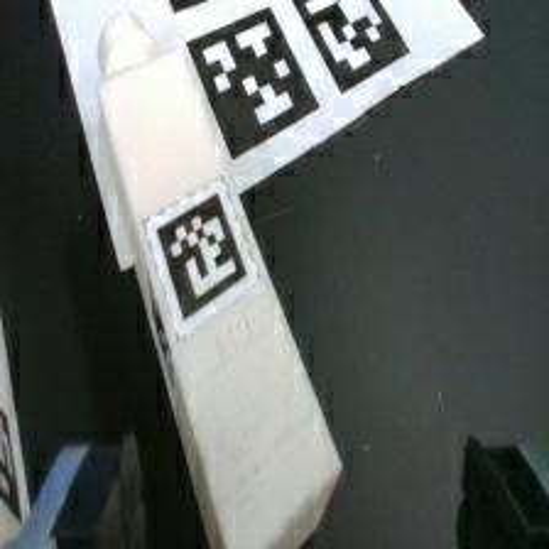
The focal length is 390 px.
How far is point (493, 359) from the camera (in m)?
0.151
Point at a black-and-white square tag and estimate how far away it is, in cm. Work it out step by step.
Pixel: (202, 253)
Edges: (160, 272), (243, 243)
Apparent span = √((243 - 160)² + (272 - 243)²) = 88 px
Real span ≈ 2.4 cm
Depth = focal length · real span / apparent span = 390 · 2.4 / 88 = 10.6 cm
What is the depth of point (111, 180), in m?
0.157
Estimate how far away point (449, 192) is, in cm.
17.9
